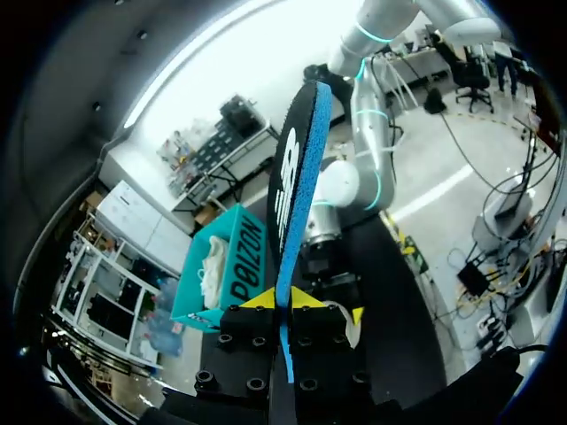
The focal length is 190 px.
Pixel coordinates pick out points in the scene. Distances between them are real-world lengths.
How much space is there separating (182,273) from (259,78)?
9.153 ft

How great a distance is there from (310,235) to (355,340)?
0.816ft

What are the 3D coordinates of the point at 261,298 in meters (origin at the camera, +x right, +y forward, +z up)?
(-0.013, 0.098, -0.046)

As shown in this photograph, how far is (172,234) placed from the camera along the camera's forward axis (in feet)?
9.792

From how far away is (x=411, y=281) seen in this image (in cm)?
31.5

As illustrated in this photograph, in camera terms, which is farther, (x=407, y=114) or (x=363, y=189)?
(x=407, y=114)

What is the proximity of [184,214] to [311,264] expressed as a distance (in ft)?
12.045

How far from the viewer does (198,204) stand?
3636 mm

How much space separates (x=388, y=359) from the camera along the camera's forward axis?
0.778ft

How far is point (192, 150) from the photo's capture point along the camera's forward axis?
2613mm

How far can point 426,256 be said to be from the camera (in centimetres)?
91.9

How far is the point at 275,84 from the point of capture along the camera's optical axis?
2300 millimetres

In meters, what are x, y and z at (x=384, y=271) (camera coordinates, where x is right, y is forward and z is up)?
(0.227, 0.371, -0.123)

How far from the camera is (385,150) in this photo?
0.370m

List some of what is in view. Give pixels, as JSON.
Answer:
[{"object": "blue insole", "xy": [302, 168]}]

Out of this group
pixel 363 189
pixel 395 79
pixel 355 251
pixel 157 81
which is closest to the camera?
pixel 363 189

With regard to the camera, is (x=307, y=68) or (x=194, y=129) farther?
(x=194, y=129)

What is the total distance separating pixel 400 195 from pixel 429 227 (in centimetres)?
40.7
